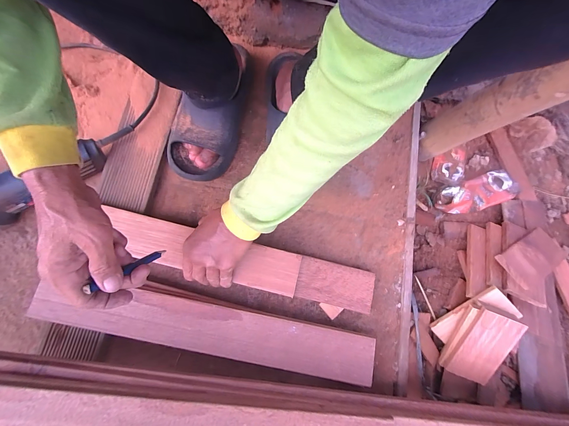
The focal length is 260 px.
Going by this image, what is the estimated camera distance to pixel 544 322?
0.448 meters

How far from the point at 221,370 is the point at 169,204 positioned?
0.285 metres

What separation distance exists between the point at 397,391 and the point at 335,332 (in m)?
0.139

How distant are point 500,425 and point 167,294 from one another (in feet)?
1.568

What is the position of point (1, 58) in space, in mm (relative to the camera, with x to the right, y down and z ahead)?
(-229, -125, 210)

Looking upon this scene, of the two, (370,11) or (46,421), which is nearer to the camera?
(370,11)

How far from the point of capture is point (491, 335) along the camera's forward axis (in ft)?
1.305

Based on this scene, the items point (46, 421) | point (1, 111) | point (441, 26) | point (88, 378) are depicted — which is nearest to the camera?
point (441, 26)

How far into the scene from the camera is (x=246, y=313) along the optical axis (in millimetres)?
378

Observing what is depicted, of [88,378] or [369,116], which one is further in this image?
[88,378]

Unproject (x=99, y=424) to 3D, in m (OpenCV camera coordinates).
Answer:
(-0.197, 0.226, 0.277)

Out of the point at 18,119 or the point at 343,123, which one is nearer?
the point at 343,123

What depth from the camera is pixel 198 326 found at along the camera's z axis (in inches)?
14.41

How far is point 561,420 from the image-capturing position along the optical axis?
1.207ft

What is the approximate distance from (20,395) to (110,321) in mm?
106

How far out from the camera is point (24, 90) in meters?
0.221

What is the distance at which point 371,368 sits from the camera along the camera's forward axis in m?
0.370

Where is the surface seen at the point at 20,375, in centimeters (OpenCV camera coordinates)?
(-29.9, 18.4, 29.4)

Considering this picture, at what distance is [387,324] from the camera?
417 mm

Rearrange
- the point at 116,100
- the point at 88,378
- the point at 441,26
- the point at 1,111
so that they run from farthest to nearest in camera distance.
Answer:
the point at 116,100
the point at 88,378
the point at 1,111
the point at 441,26

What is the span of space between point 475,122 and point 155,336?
56.3cm

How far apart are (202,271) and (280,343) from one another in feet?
0.498

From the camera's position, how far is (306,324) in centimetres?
38.0
